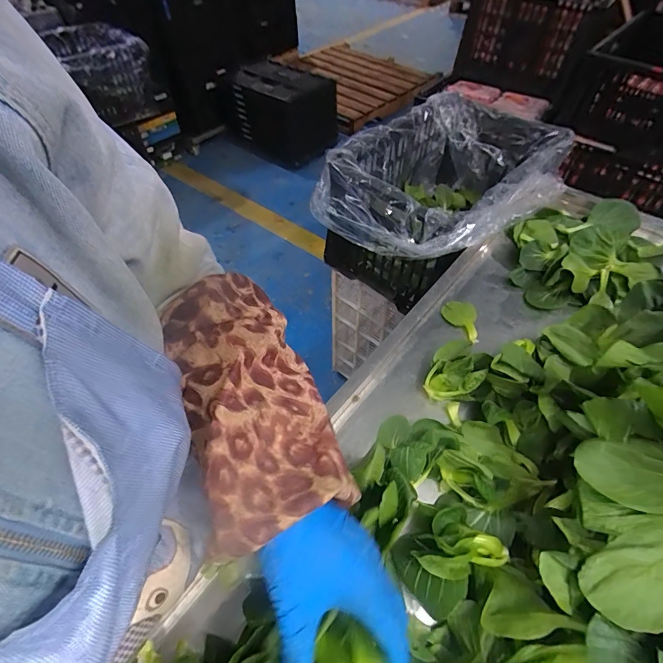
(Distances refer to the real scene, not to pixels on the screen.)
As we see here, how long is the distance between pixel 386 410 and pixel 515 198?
50.2 cm

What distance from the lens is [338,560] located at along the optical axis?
23.5 centimetres

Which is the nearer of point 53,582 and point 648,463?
point 53,582

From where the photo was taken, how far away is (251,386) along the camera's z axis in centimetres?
28.7

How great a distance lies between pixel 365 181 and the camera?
73.6 centimetres

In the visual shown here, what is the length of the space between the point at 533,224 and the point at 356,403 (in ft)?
1.50

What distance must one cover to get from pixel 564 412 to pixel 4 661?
41.7 cm

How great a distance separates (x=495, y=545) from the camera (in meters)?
0.36

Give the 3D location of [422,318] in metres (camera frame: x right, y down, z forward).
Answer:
(0.137, -0.020, 0.575)

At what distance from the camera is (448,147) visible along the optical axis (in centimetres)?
102.3

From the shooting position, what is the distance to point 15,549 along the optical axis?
6.04 inches

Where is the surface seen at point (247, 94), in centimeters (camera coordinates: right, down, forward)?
(-45.1, -127.3, 205.8)

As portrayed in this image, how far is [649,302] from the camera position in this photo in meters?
0.47

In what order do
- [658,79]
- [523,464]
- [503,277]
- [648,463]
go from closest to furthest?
[648,463], [523,464], [503,277], [658,79]

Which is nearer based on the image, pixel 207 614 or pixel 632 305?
pixel 207 614

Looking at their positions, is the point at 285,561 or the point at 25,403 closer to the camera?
the point at 25,403

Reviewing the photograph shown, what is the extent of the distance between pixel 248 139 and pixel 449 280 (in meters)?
2.10

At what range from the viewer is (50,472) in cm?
16.2

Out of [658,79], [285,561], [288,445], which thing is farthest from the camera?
[658,79]

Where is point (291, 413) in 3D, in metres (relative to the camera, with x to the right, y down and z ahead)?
(-0.030, 0.061, 0.282)

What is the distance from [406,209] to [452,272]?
0.585 ft

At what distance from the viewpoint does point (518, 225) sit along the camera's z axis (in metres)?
0.66

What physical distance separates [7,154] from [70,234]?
0.04 meters
